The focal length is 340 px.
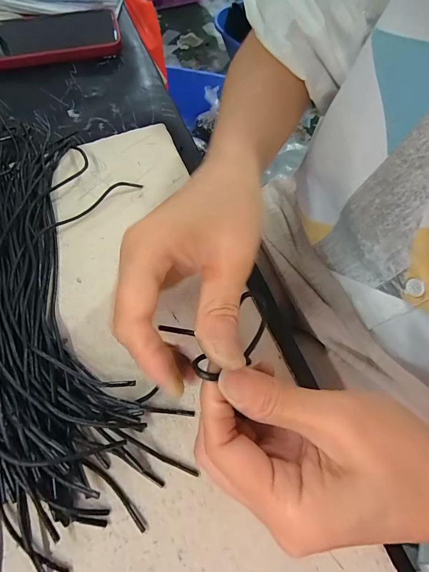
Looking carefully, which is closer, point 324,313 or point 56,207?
point 56,207

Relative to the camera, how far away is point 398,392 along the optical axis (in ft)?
1.146

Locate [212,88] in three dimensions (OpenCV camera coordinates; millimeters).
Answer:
(-8, -744, 1197)

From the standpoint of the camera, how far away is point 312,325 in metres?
0.365

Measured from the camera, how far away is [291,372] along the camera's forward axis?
9.49 inches

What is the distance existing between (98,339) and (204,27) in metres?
2.090

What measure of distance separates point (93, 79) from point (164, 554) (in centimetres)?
43.1

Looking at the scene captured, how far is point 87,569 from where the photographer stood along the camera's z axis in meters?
0.192

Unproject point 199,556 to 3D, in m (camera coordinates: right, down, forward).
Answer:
(-0.010, 0.145, 0.200)

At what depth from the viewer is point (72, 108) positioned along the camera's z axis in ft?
1.116

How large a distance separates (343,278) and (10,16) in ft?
1.665

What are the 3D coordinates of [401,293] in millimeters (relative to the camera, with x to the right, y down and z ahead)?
(133, 3, 260)

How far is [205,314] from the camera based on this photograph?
6.38 inches

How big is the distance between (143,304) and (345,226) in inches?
7.77

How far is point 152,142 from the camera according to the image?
0.304 metres

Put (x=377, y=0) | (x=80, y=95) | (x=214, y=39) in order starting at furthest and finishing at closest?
(x=214, y=39) → (x=80, y=95) → (x=377, y=0)

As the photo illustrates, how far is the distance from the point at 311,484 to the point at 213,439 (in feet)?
0.131

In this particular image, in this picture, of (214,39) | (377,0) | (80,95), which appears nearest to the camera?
(377,0)

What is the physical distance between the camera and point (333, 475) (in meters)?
0.147

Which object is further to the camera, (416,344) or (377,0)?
(416,344)

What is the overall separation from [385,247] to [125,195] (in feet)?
0.680

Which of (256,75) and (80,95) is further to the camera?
(80,95)

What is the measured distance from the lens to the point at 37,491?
18.8cm
